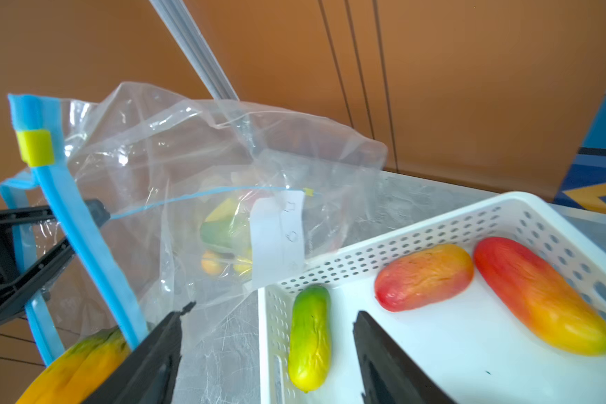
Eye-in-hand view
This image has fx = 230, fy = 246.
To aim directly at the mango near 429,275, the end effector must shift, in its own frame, down.
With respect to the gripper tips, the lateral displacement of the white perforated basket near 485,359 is 0.234 metres to the right.
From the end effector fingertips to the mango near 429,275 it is 0.271 metres.
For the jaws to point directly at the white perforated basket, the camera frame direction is down.
